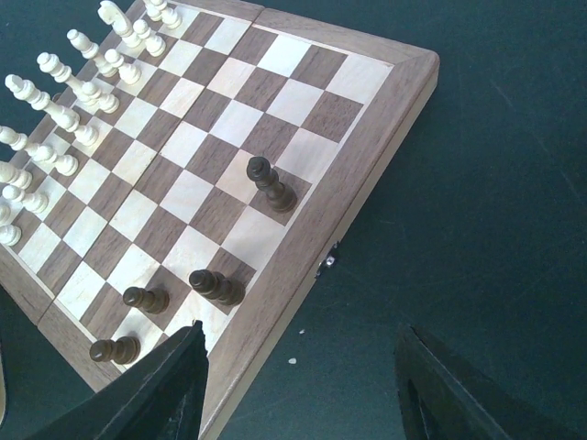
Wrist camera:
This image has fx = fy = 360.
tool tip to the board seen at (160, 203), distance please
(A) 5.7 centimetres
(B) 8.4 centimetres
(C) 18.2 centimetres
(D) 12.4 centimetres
C
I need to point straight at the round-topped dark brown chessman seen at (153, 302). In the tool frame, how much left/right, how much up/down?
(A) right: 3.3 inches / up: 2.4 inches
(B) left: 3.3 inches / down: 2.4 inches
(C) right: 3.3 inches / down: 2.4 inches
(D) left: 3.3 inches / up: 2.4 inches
B
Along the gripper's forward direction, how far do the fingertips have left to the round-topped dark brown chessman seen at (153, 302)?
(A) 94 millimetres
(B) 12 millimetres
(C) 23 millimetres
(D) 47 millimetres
A
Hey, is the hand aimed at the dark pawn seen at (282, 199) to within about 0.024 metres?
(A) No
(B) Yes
B
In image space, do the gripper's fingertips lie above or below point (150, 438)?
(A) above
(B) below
A
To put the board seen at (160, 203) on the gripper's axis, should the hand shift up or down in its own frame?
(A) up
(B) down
B
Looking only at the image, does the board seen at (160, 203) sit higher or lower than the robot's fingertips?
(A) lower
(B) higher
B
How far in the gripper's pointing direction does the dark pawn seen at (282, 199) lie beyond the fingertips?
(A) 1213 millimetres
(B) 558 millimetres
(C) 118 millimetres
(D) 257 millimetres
C
